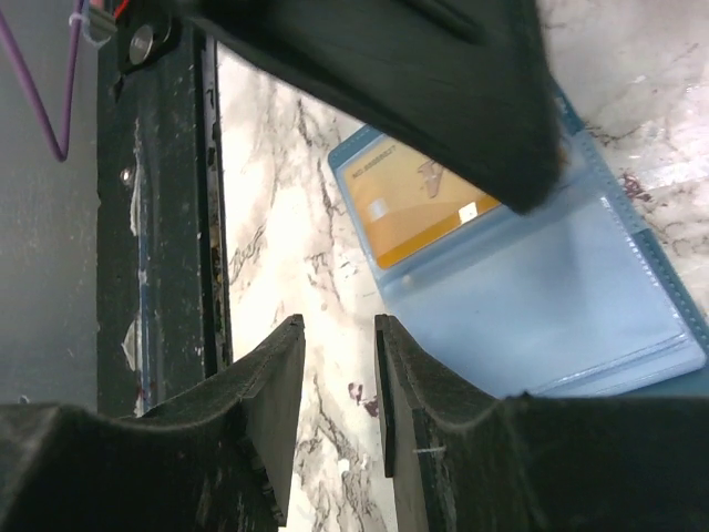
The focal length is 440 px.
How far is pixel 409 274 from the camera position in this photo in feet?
0.610

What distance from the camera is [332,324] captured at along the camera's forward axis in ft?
0.711

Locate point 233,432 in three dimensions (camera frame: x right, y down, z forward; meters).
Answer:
(-0.020, 0.026, 0.069)

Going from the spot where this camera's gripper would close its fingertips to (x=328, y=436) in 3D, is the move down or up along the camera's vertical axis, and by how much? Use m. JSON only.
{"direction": "down", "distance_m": 0.062}

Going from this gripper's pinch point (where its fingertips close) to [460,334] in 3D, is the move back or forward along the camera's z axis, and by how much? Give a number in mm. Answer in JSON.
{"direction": "forward", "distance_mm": 27}

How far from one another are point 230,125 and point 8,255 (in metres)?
0.347

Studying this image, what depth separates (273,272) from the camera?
0.242 metres

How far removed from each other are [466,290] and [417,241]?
2.9 cm

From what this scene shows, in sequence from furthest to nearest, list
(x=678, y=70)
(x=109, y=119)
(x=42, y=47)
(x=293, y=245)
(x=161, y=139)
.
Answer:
(x=42, y=47) → (x=109, y=119) → (x=161, y=139) → (x=293, y=245) → (x=678, y=70)

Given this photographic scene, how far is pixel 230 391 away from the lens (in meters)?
0.084

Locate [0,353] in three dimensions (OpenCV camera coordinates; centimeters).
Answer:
(-36.5, 8.6, 43.8)

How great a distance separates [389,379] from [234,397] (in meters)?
0.037

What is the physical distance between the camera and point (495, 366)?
0.542ft

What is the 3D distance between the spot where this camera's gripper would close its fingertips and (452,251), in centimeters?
5.8

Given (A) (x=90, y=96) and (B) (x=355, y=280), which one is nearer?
(B) (x=355, y=280)

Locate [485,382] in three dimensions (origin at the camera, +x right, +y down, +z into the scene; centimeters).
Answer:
(4.9, 4.3, 16.5)

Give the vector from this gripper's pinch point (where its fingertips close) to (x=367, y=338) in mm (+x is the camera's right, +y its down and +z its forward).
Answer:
(10, 13, 56)

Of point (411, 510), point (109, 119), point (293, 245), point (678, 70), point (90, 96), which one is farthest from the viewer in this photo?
point (90, 96)

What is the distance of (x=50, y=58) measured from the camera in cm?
43.9

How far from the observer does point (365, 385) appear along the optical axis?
203mm

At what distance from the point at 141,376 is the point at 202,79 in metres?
0.213

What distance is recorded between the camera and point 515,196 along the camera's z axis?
0.299 ft

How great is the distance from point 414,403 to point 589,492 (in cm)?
4.6

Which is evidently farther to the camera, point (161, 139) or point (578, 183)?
point (161, 139)

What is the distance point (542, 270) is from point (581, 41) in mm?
90

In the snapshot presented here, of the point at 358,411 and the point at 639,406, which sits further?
the point at 358,411

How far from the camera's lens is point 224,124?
0.278 m
